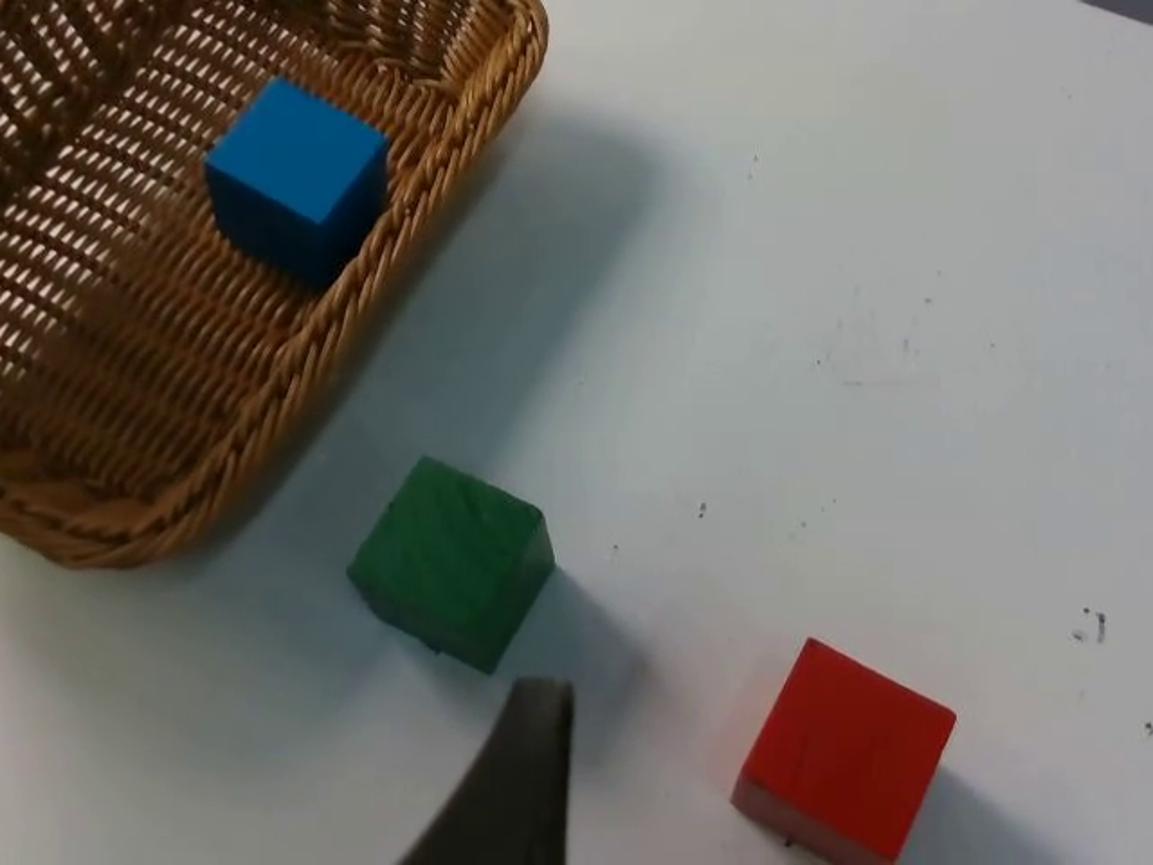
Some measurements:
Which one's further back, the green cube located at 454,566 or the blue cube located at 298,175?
the blue cube
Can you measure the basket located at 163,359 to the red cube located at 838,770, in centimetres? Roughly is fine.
31 centimetres
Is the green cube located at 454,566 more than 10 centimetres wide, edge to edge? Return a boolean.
false
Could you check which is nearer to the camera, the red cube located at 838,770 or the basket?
the red cube
